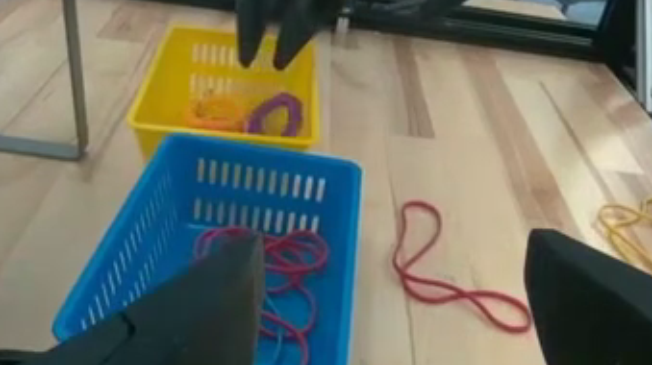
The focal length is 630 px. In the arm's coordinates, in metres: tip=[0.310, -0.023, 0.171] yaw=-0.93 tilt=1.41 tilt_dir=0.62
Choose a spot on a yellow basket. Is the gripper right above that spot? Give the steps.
Yellow basket: at (195, 70)
Where the gripper would land: below the picture
Gap right in the picture ≈ -0.112 m
Gap up in the picture ≈ 0.372 m
Picture right, in the arm's axes = (cos(yaw), sin(yaw)) = (cos(-0.93), sin(-0.93)) = (0.598, -0.802)
Picture up, in the arm's axes = (-sin(yaw), cos(yaw)) = (0.802, 0.598)
Move = gap right · picture right + gap up · picture up = -0.112 · (0.598, -0.802) + 0.372 · (0.802, 0.598) = (0.231, 0.312) m
Target = tip + move = (0.310, -0.023) + (0.231, 0.312) = (0.541, 0.289) m
Distance to move = √(0.231² + 0.312²) = 0.388 m
Lined up (within 0.02 m)? 0.388 ≥ 0.02, so no
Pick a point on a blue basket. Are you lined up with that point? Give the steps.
Blue basket: at (216, 181)
Where the gripper would land: below the picture
Gap right in the picture ≈ -0.068 m
Gap up in the picture ≈ 0.223 m
Picture right, in the arm's axes = (cos(yaw), sin(yaw)) = (cos(-0.93), sin(-0.93)) = (0.598, -0.802)
Picture up, in the arm's axes = (-sin(yaw), cos(yaw)) = (0.802, 0.598)
Move = gap right · picture right + gap up · picture up = -0.068 · (0.598, -0.802) + 0.223 · (0.802, 0.598) = (0.138, 0.188) m
Target = tip + move = (0.310, -0.023) + (0.138, 0.188) = (0.448, 0.165) m
Distance to move = √(0.138² + 0.188²) = 0.233 m
Lined up (within 0.02 m)? 0.233 ≥ 0.02, so no
